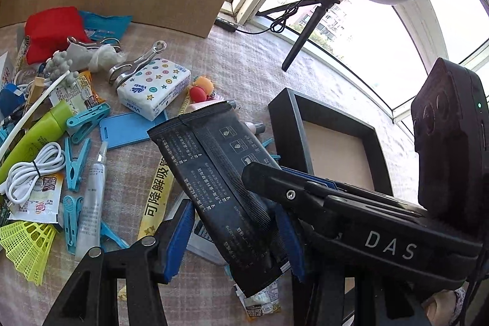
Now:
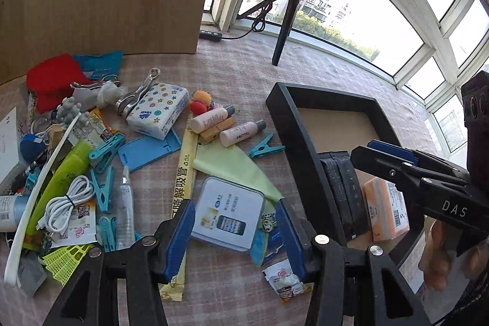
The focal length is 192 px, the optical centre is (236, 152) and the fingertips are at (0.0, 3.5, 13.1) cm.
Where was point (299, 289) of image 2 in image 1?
[269, 309]
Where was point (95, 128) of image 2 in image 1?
[81, 92]
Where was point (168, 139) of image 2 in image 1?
[158, 121]
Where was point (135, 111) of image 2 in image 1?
[129, 83]
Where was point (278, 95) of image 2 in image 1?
[284, 101]
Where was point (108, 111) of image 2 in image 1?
[99, 76]
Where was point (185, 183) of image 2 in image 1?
[167, 176]
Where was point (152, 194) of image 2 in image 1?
[127, 180]
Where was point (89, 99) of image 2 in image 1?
[82, 59]
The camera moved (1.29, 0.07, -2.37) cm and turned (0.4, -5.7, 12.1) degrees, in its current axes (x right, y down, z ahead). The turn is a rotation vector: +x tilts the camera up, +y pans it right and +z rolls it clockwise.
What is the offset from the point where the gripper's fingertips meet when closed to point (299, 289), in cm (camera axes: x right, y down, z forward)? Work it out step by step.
Same point in image 1: (269, 309)
Lens distortion: too large to triangulate
Depth ≈ 17.1 cm
Right of the camera ≈ 7.3 cm
Down from the camera ≈ 15.9 cm
Offset = (right, down, depth) − fingertips = (7.3, 15.9, 17.1) − (0.0, 3.5, 13.1) = (7.3, 12.4, 4.0) cm
Between the fingers? no
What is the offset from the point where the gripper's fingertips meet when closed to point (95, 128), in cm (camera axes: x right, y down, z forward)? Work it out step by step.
Same point in image 1: (81, 92)
Lens distortion: too large to triangulate
Depth ≈ 19.1 cm
Right of the camera ≈ -17.5 cm
Down from the camera ≈ -3.0 cm
Offset = (right, down, depth) − fingertips = (-17.5, -3.0, 19.1) − (0.0, 3.5, 13.1) = (-17.5, -6.5, 6.0) cm
Between the fingers? no
